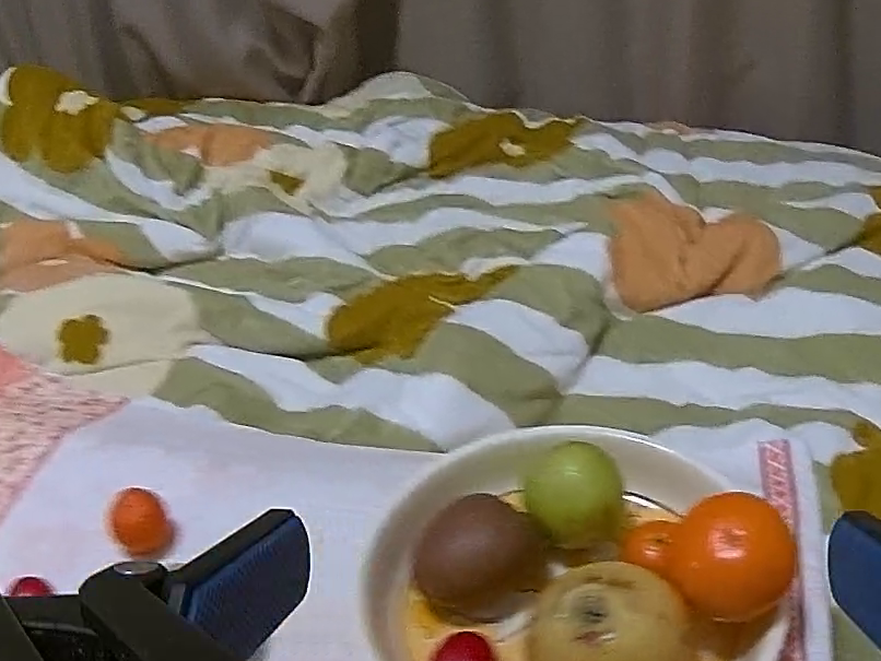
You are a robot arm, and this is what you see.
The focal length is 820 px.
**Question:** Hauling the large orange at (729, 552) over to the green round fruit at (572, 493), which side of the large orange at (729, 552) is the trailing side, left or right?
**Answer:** right

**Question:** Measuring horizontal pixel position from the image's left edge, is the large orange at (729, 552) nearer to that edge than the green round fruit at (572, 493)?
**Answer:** no

